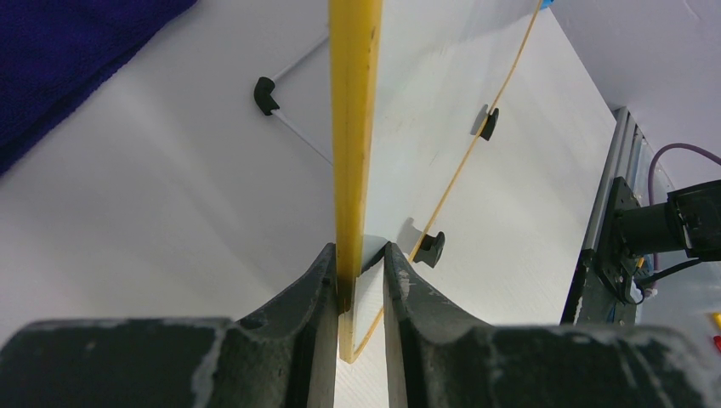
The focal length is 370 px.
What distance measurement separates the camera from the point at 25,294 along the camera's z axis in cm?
15.3

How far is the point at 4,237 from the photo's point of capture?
154 mm

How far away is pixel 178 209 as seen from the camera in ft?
0.644

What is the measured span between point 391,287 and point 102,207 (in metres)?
0.157

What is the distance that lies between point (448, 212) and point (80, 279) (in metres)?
0.254

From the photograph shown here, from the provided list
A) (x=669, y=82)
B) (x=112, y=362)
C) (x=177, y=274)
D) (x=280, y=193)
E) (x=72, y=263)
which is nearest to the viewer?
(x=112, y=362)

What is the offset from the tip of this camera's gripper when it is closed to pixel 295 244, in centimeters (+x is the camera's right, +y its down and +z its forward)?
(-4.2, 0.6, 8.1)

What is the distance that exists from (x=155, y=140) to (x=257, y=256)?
0.084 meters

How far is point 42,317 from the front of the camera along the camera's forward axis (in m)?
0.154

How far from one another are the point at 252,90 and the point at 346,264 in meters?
0.179

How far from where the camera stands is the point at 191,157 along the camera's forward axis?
0.207m

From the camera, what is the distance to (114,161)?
0.605 feet

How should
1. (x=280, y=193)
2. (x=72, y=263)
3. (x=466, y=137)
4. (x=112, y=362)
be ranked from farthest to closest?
(x=466, y=137)
(x=280, y=193)
(x=72, y=263)
(x=112, y=362)

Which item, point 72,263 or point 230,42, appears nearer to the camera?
point 72,263

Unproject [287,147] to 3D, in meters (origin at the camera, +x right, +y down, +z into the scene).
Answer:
(-0.052, -0.038, 0.244)

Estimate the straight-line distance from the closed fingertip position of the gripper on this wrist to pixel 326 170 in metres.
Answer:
0.119

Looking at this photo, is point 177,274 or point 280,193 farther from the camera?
point 280,193

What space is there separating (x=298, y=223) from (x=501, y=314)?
0.205m

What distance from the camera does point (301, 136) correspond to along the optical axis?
252 millimetres

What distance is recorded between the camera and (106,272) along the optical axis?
0.171 meters

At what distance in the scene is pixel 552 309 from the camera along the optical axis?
375 millimetres

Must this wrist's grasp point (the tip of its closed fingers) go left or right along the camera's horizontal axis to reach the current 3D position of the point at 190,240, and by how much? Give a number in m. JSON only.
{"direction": "left", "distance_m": 0.092}

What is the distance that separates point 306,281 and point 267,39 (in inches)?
8.45

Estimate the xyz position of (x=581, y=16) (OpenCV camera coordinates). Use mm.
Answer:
(368, -323, 623)

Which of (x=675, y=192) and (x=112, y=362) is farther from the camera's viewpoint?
(x=675, y=192)

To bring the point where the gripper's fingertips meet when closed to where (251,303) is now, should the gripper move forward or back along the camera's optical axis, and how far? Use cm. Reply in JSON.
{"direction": "forward", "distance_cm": 5.6}

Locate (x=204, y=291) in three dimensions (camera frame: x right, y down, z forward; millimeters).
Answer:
(-85, 46, 193)
